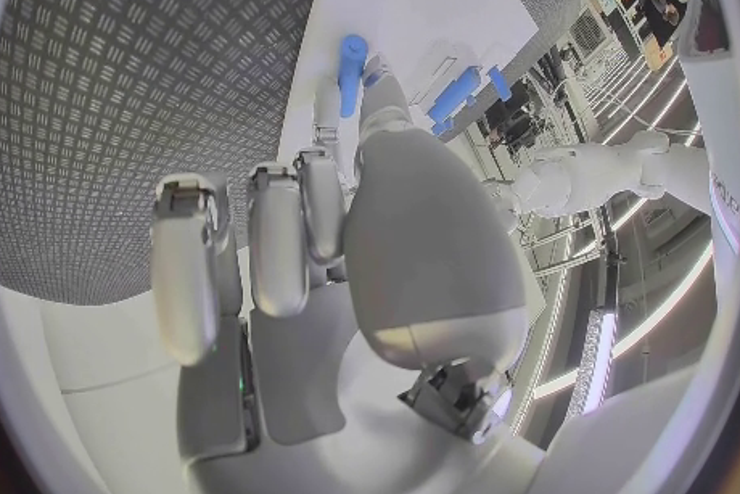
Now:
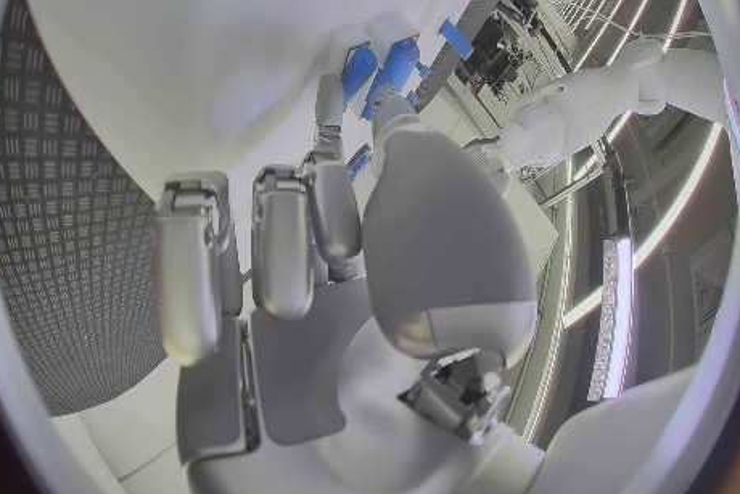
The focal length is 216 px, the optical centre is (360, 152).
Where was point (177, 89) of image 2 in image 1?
[362, 24]
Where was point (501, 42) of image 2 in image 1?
[525, 106]
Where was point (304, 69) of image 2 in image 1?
[413, 58]
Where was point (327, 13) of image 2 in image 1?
[440, 28]
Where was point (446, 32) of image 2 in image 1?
[492, 75]
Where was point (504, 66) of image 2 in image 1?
[524, 130]
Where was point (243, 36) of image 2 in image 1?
[405, 16]
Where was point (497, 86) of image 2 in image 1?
[514, 147]
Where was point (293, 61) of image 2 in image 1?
[412, 49]
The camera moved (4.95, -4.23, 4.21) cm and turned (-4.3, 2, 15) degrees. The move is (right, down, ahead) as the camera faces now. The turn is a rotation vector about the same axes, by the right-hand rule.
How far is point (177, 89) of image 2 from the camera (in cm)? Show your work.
In image 1: (362, 24)
Lens distortion: too large to triangulate
Depth ≈ 6.2 cm
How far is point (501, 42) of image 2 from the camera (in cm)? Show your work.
In image 1: (525, 106)
Lens distortion: too large to triangulate
Depth ≈ 147.3 cm
